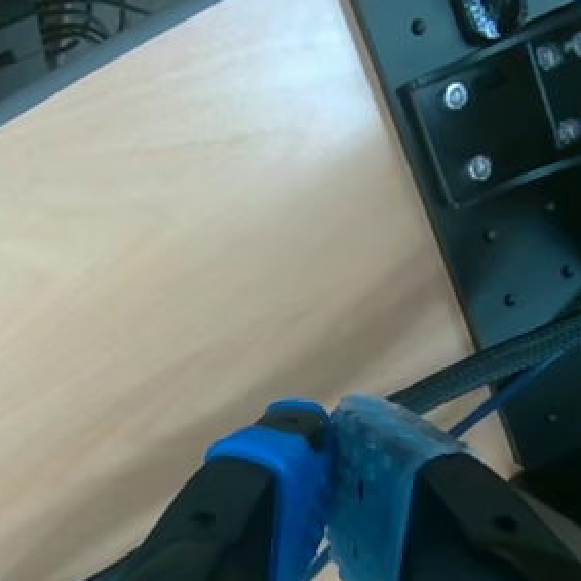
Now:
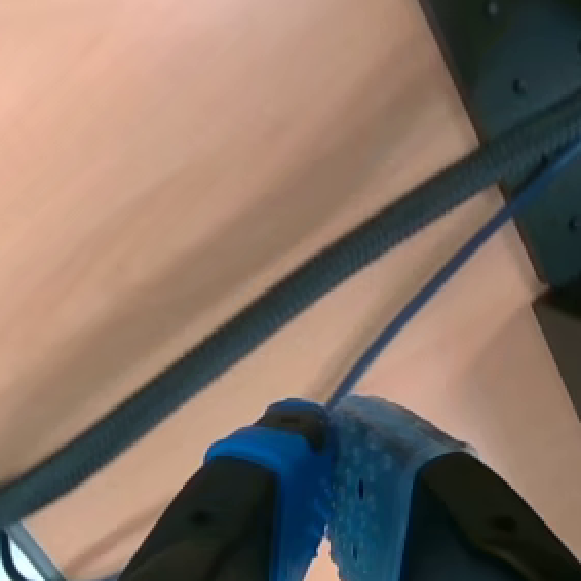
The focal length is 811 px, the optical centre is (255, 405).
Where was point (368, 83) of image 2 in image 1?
[381, 285]
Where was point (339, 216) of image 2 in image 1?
[346, 394]
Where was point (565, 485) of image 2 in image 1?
out of view
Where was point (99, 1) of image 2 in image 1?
[159, 200]
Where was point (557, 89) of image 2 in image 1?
[541, 304]
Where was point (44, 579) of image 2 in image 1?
out of view
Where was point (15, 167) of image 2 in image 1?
[68, 330]
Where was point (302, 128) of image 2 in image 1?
[321, 318]
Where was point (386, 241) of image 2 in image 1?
hidden
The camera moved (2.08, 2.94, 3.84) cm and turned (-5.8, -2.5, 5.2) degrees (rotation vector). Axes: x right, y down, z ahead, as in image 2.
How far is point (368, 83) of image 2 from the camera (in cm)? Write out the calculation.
Match in image 1: (381, 285)
Lens distortion: small
With the camera's turn undone = (381, 285) rotated by (5.8, 2.5, -5.2) degrees = (405, 185)
Shift in y = 185 - 83 = 102 px
Pixels from centre = 185 - 405 = -220 px
Depth = (focal length · move down - pixels from centre · move ahead) / shift = (811 · 2.94 - (-220) · 3.84) / 102 = (2384.34 - (-844.8)) / 102 = 3229.14 / 102 = 31.7 cm
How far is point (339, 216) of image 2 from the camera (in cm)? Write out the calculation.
Match in image 1: (346, 394)
Lens distortion: small
With the camera's turn undone = (346, 394) rotated by (5.8, 2.5, -5.2) degrees = (378, 301)
Shift in y = 301 - 216 = 85 px
Pixels from centre = 301 - 405 = -104 px
Depth = (focal length · move down - pixels from centre · move ahead) / shift = (811 · 2.94 - (-104) · 3.84) / 85 = (2384.34 - (-399.36)) / 85 = 2783.7 / 85 = 32.7 cm
